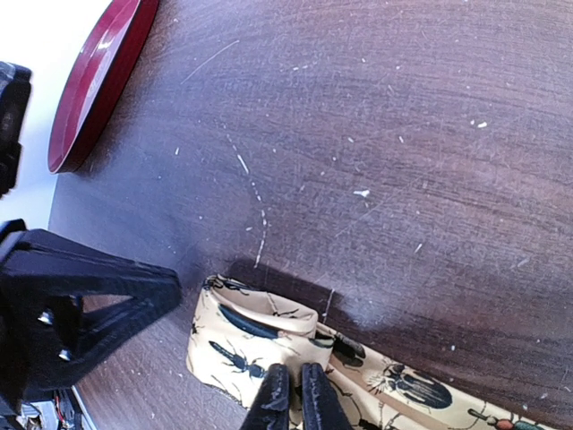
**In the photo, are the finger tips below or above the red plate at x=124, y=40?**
Below

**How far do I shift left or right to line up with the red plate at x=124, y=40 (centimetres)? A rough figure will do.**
Left: 16 centimetres

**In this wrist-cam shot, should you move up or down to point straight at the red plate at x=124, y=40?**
Up

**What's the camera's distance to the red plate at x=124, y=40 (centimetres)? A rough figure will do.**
23 centimetres

